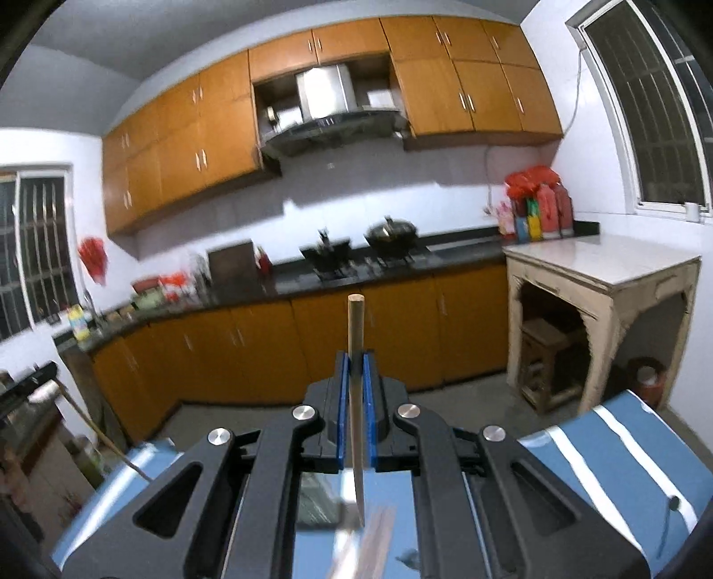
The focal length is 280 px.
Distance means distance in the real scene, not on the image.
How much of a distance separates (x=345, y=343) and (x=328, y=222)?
878 mm

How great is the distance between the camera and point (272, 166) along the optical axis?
166.2 cm

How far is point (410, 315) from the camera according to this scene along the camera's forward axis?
141.8 centimetres

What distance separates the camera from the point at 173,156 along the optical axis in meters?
1.465

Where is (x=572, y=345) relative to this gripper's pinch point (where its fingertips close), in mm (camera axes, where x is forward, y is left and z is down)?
(829, -998, 223)

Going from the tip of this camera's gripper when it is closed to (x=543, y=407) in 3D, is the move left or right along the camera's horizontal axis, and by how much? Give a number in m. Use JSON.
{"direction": "right", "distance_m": 0.913}

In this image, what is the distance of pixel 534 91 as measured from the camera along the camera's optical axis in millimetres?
1214

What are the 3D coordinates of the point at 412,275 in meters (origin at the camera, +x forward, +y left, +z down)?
(1.367, -0.283, -0.069)

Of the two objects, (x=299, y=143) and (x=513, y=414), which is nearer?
(x=513, y=414)

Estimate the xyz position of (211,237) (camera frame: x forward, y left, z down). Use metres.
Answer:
(1.971, 1.169, -0.419)

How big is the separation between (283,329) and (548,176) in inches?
79.76

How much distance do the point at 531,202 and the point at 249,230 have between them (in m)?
2.086

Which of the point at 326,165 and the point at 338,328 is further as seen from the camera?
the point at 326,165

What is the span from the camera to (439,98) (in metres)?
1.305

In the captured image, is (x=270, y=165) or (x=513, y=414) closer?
(x=513, y=414)

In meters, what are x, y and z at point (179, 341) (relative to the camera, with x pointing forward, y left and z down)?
(1.558, 1.190, 0.356)

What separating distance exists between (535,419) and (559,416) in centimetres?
13.7

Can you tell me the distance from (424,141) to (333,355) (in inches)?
55.54

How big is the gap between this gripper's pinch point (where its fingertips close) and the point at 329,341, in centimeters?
138.4

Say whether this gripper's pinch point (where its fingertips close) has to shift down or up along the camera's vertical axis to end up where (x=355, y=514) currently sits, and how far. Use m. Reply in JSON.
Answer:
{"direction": "down", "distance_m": 0.320}

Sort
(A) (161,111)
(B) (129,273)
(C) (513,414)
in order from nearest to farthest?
(C) (513,414), (A) (161,111), (B) (129,273)

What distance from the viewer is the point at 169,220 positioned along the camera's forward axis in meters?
1.963

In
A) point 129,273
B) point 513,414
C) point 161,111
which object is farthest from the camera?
point 129,273

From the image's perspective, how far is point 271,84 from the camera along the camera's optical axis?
141.1 centimetres

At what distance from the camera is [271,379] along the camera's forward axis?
1574 millimetres

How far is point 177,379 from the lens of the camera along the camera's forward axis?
165.3 centimetres

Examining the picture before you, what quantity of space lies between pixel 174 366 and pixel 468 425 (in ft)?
6.368
